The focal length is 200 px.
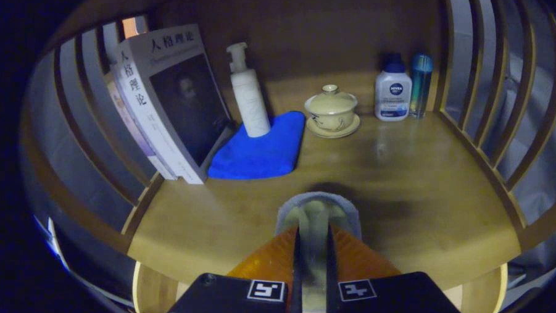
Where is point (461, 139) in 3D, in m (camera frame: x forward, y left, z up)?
(0.216, -0.291, 0.028)

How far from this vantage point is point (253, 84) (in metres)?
0.301

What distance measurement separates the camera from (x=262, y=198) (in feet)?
0.812

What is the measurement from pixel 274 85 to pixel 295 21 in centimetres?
13.6

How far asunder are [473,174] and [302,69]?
328 millimetres

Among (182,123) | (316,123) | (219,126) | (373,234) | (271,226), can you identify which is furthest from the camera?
(219,126)

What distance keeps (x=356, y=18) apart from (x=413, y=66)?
0.435 feet

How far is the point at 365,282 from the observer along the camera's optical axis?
0.062 m

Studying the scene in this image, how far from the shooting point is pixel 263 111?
1.088 feet

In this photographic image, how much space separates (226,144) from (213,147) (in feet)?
0.097

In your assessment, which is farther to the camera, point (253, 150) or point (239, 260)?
point (253, 150)

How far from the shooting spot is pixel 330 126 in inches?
11.25

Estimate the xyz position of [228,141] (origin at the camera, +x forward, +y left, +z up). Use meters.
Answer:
(0.336, 0.086, 0.029)

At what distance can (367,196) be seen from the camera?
0.686ft

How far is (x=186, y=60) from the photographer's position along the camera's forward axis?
0.829 ft

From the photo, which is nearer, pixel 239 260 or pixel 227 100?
pixel 239 260

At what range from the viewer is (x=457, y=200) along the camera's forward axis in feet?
0.510
